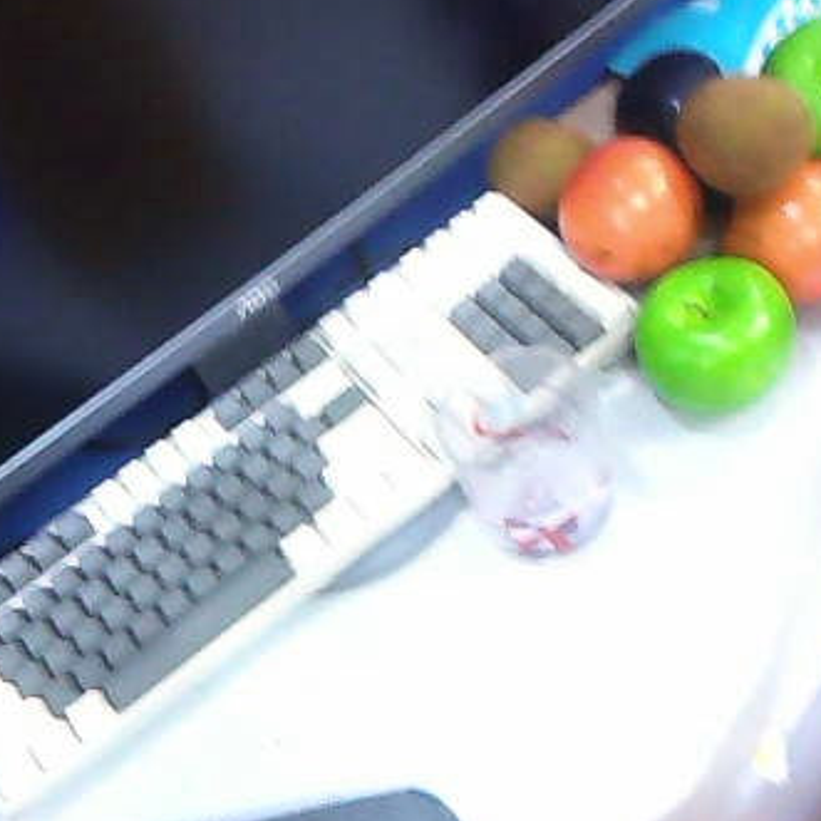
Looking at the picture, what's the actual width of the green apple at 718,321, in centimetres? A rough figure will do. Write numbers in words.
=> eight centimetres
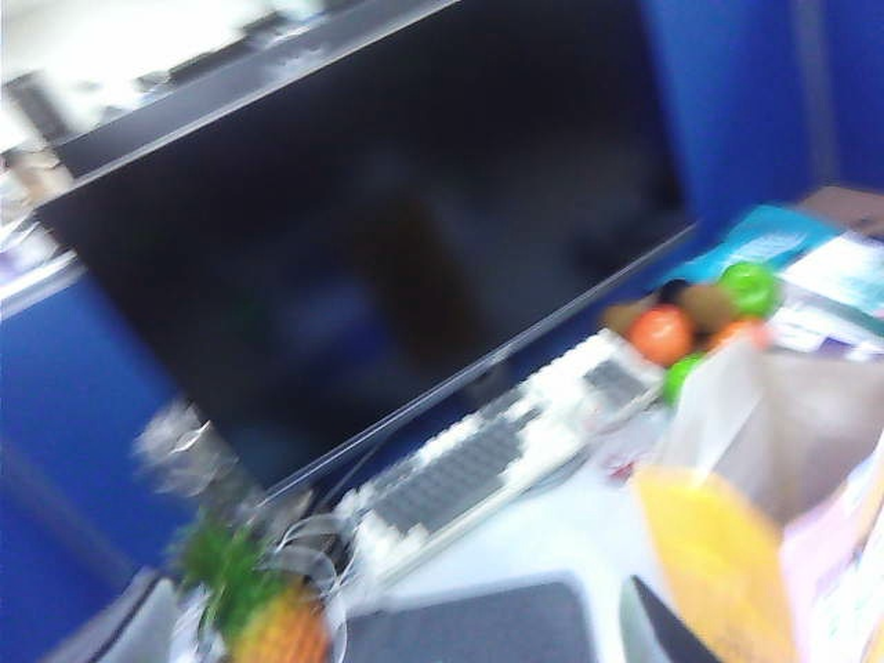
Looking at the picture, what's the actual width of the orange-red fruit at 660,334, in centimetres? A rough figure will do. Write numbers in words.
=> seven centimetres
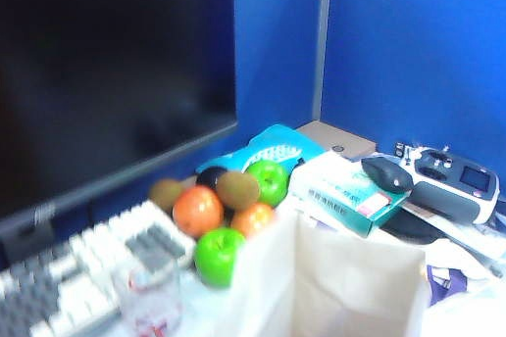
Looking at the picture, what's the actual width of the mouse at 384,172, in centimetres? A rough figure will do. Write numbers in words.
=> five centimetres
